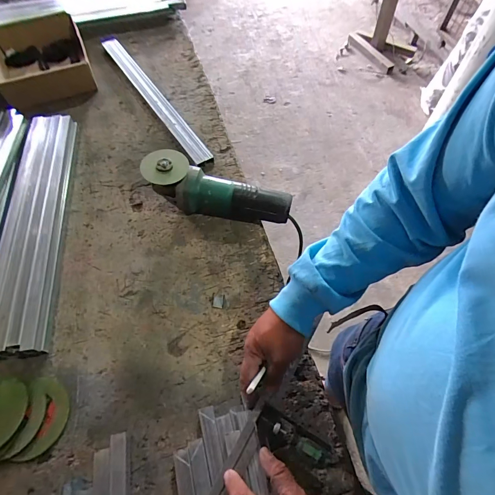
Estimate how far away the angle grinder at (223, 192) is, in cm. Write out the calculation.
Endpoints: (139, 166), (286, 223)
Physical span ~ 29.6 cm
Span in the image = sqrt((286 - 139)**2 + (223 - 166)**2) = 158 px
Focal length ~ 320 px
Distance from the camera = focal length * physical span / span in the image = 320 * 29.6 / 158 = 59.9 cm
